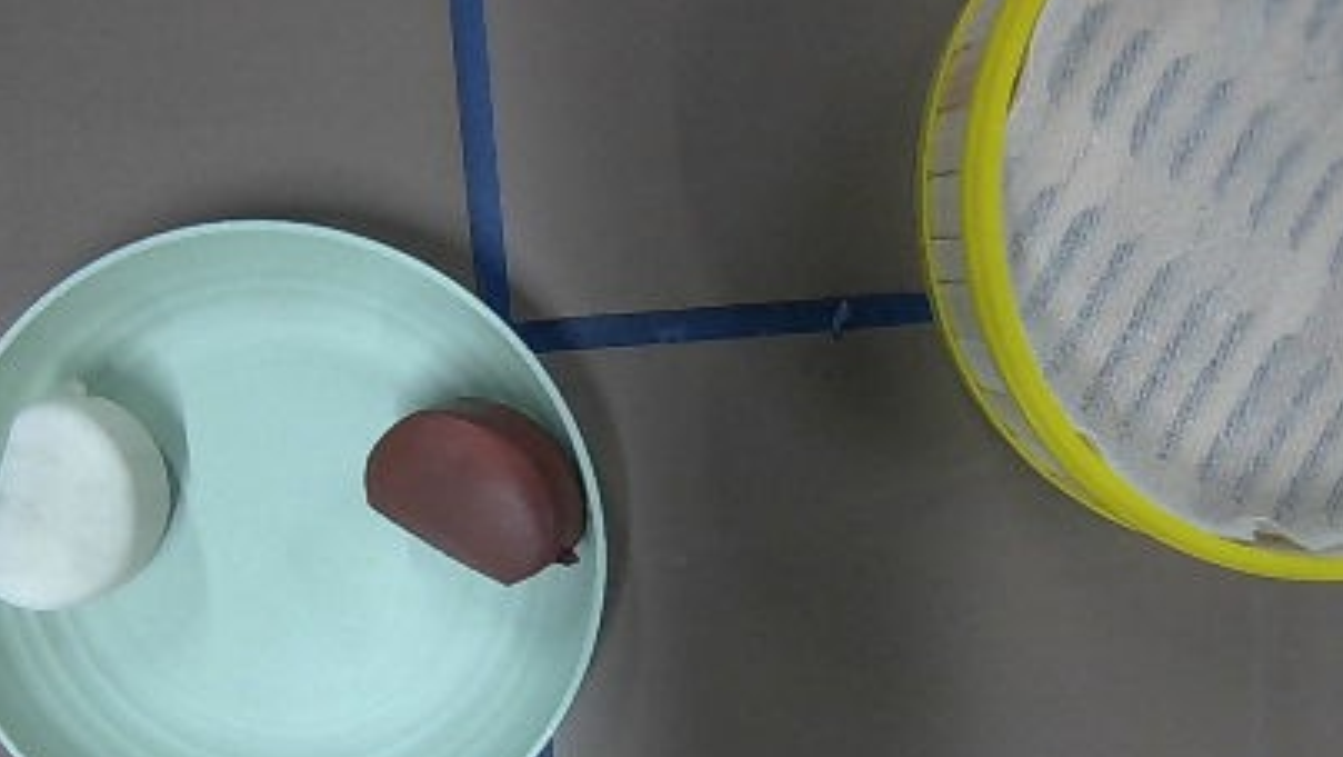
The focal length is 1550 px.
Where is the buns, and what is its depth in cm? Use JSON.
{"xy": [474, 485], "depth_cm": 44.1}
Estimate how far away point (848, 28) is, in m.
0.47
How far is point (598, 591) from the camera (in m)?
0.47
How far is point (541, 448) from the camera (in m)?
0.45
